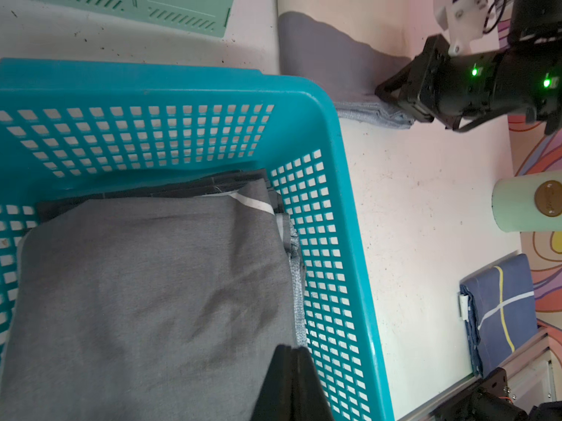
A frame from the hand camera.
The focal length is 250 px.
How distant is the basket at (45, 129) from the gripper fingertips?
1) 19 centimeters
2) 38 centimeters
1
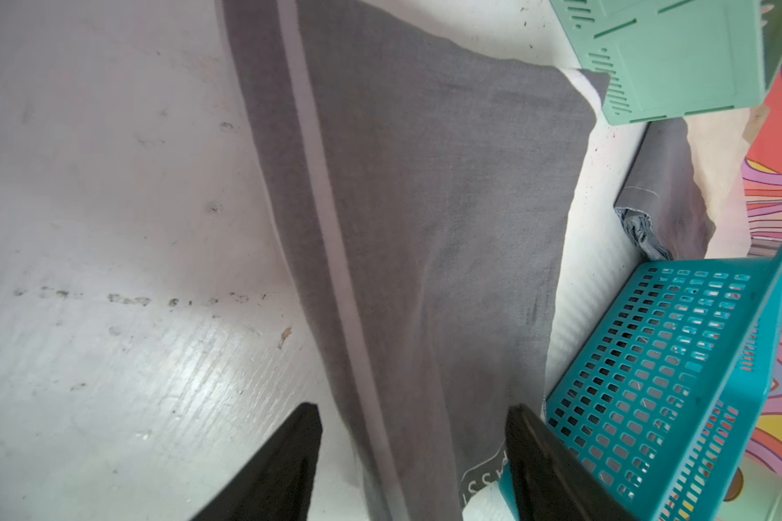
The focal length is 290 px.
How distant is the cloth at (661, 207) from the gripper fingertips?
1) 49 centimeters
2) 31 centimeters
2
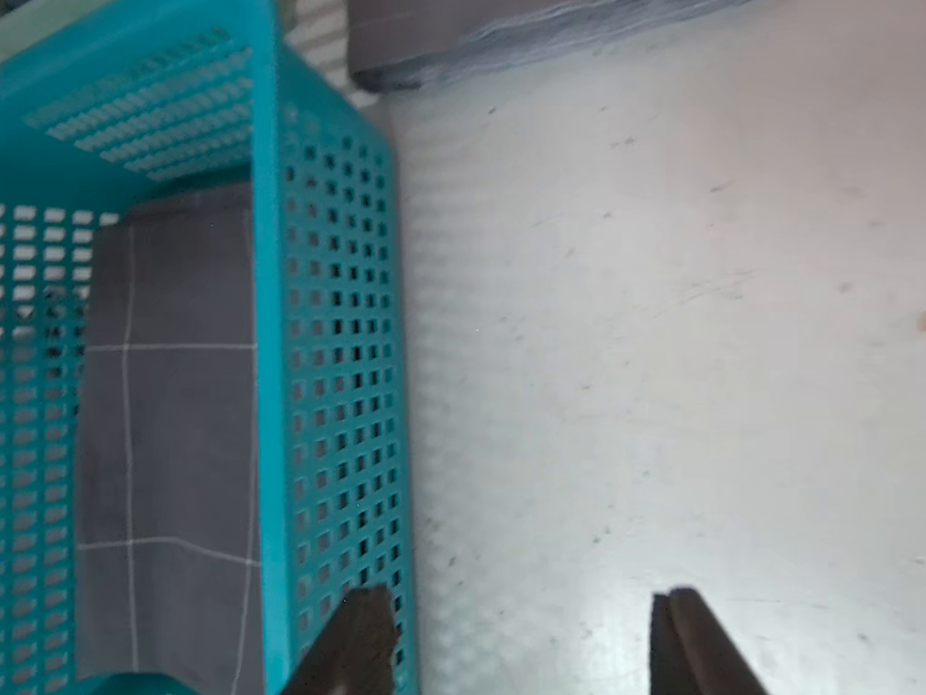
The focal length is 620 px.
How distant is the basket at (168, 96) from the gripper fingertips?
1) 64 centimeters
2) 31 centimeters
2
